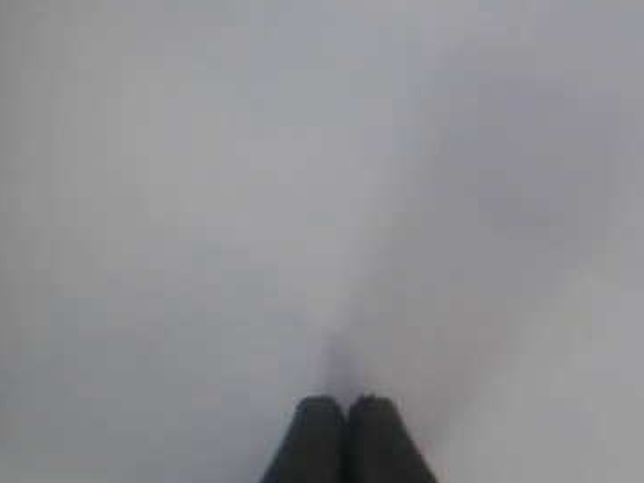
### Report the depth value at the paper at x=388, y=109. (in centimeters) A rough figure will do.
12 cm

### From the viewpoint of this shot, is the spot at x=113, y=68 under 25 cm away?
Yes

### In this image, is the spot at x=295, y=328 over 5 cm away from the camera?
Yes

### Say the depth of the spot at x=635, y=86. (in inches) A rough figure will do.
5 in

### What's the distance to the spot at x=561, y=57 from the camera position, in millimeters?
125 mm

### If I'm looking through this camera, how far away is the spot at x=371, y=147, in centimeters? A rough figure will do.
12 cm

